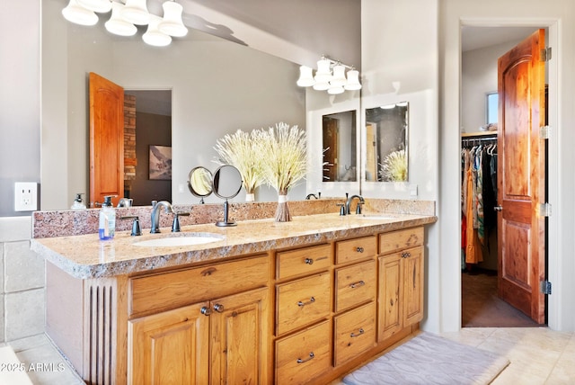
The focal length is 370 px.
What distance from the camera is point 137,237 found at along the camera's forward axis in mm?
1699

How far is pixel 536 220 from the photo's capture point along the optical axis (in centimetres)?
295

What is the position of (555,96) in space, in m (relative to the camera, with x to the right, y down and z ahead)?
(2.06, -0.74, 2.82)

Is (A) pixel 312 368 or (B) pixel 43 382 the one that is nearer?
(B) pixel 43 382

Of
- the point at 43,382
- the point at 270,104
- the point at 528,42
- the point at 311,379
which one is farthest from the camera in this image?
the point at 528,42

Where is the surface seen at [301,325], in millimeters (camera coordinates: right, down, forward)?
(68, 651, 1805)

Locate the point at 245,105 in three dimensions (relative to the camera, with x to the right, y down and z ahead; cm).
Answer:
(-27, -57, 240)

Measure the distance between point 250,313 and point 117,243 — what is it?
62cm

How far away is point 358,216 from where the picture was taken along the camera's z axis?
2906 millimetres

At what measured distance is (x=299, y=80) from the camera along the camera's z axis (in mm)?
2828

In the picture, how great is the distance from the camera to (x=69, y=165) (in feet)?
5.64

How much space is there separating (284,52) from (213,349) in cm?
214

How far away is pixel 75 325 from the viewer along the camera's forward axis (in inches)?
50.1

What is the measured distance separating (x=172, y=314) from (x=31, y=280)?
753 millimetres

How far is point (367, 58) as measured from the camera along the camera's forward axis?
10.5ft

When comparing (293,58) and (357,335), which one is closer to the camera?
(357,335)

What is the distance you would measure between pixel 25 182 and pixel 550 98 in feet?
11.5

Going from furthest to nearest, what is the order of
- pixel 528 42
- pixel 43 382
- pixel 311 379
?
pixel 528 42
pixel 311 379
pixel 43 382

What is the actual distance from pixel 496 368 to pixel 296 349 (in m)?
1.36

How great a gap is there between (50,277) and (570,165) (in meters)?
3.43

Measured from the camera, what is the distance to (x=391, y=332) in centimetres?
243

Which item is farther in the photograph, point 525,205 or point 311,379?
point 525,205

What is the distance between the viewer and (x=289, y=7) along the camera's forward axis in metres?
2.82
